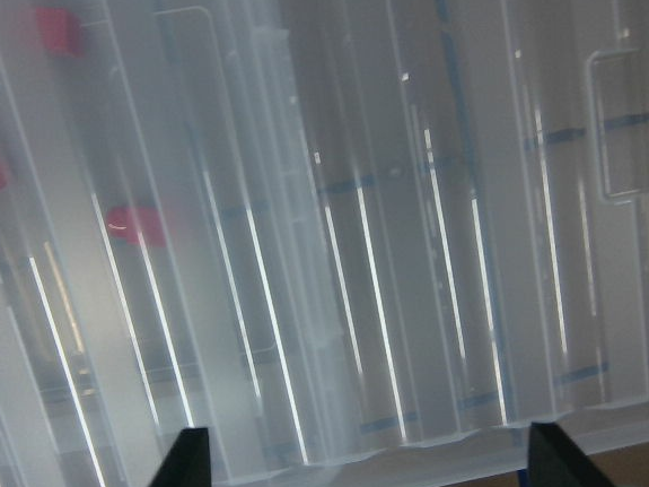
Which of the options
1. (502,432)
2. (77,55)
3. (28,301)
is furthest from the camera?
(502,432)

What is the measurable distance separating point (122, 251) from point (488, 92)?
0.741ft

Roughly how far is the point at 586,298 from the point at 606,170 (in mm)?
78

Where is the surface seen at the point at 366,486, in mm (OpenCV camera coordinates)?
(27, 155, 333)

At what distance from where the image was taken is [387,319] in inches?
12.45

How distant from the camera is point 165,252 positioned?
0.994 ft

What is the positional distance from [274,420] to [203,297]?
0.09 metres

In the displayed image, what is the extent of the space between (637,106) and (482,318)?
0.493ft

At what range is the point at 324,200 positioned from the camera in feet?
0.99

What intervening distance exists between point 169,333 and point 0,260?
0.10 metres

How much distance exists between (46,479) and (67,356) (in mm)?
85

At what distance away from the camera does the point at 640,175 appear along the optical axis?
11.93 inches

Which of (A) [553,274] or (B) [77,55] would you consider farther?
(A) [553,274]

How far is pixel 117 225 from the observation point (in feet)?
0.98

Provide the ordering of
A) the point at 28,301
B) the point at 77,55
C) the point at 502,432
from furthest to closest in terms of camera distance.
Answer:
the point at 502,432
the point at 28,301
the point at 77,55

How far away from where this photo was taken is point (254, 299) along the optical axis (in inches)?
12.27

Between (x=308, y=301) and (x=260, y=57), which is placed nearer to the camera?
(x=260, y=57)

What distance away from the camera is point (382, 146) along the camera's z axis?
29.4cm

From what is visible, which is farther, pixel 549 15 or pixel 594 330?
pixel 594 330

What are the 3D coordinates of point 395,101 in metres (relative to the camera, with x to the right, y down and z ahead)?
(0.039, -0.079, 0.289)

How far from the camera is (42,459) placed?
0.33 meters

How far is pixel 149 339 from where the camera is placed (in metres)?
0.31

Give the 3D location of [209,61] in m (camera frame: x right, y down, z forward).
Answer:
(-0.062, -0.099, 0.284)
